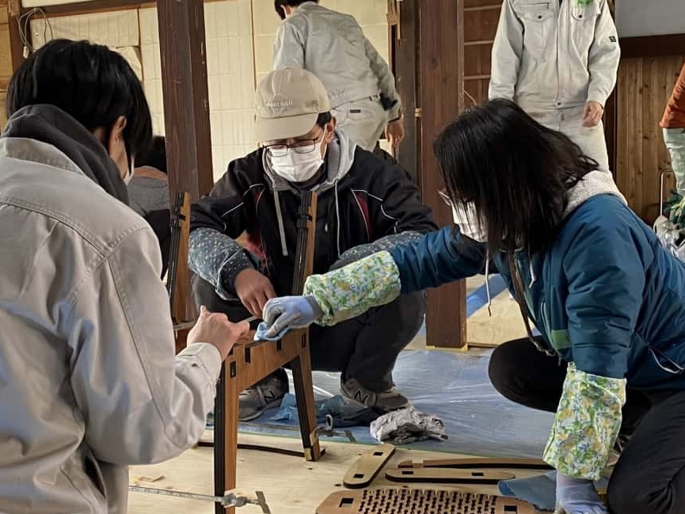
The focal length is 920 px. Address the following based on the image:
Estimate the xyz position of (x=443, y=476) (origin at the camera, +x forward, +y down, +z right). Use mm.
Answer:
(2322, 557, 255)

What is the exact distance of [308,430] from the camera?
2499 millimetres

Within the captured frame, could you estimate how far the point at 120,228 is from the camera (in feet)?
3.70

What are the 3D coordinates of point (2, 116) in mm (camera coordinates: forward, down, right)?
(6930, -1073, -2585)

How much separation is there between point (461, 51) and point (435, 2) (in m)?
0.21

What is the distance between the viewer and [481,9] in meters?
7.21

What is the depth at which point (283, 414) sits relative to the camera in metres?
2.95

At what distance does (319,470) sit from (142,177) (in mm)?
2138

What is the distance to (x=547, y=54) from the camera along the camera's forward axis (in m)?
3.88

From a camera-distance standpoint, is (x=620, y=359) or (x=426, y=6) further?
(x=426, y=6)

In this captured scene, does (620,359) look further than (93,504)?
Yes

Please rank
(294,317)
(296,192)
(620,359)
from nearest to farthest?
1. (620,359)
2. (294,317)
3. (296,192)

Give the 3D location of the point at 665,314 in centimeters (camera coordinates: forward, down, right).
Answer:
(204, 13, 71)

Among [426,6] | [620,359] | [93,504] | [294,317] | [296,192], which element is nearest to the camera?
[93,504]

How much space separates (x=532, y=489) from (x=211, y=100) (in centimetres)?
552

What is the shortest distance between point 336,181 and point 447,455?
866 millimetres

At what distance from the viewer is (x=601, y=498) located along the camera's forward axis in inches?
83.8

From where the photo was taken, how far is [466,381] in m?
3.29

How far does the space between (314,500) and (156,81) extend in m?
5.49

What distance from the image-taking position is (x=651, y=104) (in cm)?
797

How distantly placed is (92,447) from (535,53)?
124 inches

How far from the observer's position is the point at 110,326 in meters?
1.10

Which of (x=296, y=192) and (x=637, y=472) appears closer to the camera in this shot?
(x=637, y=472)
